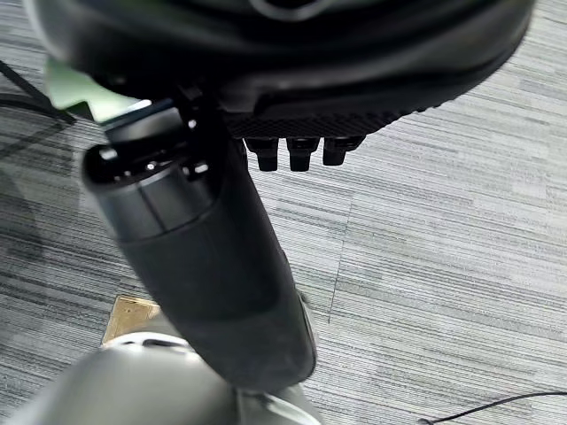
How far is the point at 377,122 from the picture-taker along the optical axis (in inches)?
2.80

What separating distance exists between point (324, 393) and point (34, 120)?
1007 mm

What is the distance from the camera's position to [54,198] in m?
0.661

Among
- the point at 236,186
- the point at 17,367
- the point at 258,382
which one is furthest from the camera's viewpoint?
the point at 17,367

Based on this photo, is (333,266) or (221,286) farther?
(333,266)

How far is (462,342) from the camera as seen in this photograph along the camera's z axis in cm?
61.8

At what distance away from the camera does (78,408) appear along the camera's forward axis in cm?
14.2

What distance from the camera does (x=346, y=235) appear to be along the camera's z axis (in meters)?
0.667

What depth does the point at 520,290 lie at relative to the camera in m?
0.643

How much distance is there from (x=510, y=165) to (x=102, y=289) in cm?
107.6

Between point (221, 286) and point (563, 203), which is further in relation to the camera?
point (563, 203)

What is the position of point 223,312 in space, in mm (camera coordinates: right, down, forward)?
(-15, 23, 67)

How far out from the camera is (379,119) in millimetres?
69

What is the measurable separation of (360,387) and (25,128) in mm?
1063

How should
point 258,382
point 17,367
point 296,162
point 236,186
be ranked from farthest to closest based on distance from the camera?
point 17,367 → point 296,162 → point 258,382 → point 236,186

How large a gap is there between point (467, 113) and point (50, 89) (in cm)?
92.6

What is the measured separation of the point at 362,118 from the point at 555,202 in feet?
3.038

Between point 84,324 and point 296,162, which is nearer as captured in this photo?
point 296,162

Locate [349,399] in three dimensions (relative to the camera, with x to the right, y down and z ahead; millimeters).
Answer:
(146, 398, 594)

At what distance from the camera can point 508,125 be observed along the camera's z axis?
73.4 cm

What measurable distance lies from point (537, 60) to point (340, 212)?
76.8cm

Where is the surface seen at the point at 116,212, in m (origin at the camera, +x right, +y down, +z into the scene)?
(-0.032, -0.002, 0.051)

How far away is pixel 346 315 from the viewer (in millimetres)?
628
